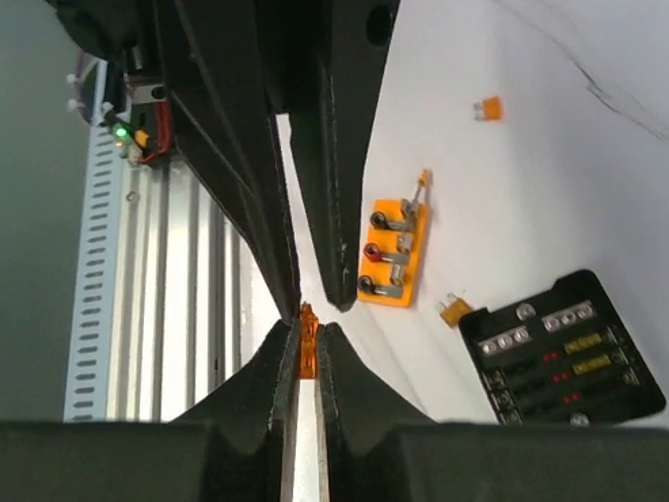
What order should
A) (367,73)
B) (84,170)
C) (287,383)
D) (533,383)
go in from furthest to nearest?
(84,170) → (533,383) → (367,73) → (287,383)

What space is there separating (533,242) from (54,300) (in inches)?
15.80

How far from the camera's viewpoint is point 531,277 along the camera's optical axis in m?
0.36

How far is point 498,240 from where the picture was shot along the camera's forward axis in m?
0.37

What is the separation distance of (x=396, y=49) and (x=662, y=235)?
249mm

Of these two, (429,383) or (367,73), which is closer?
(367,73)

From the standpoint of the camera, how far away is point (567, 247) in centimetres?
35.7

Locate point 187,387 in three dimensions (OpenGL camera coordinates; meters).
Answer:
(-0.112, -0.104, -0.399)

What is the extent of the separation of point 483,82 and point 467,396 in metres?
0.24

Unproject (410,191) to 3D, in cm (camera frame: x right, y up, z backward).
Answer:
(5.6, 4.4, -40.3)

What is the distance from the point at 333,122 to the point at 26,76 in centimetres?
58.9

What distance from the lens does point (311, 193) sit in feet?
0.54

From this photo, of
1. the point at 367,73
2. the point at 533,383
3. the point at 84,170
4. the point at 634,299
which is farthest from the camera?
the point at 84,170

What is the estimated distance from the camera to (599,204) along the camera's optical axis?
0.36 metres

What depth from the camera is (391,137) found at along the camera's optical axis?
0.42 metres

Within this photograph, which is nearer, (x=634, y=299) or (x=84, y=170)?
(x=634, y=299)

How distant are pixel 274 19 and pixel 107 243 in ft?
1.23

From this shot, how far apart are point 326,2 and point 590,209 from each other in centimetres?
29.0

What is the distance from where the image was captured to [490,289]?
362mm

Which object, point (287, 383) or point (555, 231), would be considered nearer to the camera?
point (287, 383)

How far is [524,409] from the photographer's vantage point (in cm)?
30.8

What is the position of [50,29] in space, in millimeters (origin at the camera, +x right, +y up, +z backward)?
(-328, 256, -608)

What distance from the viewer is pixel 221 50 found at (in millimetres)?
122
